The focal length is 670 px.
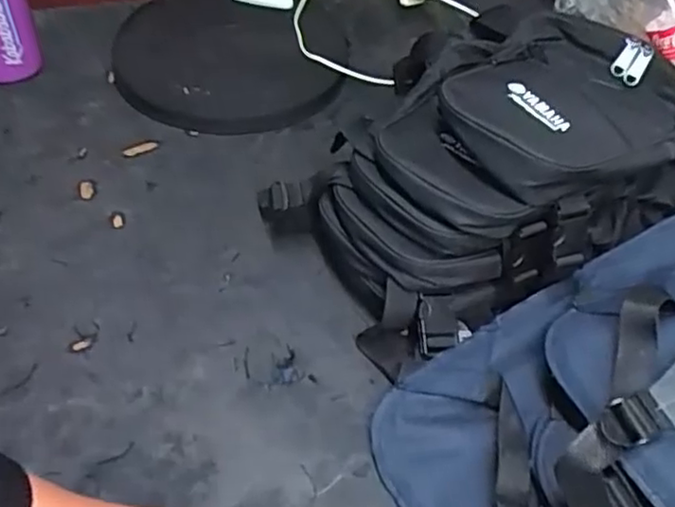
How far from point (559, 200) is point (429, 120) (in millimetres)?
140

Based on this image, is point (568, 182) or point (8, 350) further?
point (8, 350)

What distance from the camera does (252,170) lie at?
716mm

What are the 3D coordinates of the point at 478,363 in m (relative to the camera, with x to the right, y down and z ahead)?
(0.110, 0.086, 0.525)

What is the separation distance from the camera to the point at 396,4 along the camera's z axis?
3.106 feet

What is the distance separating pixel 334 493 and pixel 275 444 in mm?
57

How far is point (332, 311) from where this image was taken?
0.594 meters

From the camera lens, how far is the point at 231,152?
29.09 inches

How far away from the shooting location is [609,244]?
0.590 meters

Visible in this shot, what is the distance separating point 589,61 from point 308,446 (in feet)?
1.428

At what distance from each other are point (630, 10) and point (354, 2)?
379 millimetres

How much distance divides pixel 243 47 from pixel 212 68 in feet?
0.212

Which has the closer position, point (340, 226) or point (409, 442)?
point (409, 442)

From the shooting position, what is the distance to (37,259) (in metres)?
0.611

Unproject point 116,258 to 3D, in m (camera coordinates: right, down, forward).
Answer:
(-0.201, 0.004, 0.622)

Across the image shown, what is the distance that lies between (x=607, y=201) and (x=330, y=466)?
321mm

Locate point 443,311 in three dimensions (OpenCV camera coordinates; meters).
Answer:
(0.087, 0.047, 0.551)

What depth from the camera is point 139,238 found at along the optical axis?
0.643 m

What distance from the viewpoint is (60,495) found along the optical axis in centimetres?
31.1

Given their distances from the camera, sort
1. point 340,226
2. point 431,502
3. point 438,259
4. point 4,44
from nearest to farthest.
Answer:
point 431,502 < point 438,259 < point 340,226 < point 4,44

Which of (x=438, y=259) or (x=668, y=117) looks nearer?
(x=438, y=259)

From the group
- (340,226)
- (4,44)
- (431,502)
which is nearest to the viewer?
(431,502)

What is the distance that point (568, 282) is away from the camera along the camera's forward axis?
1.824ft
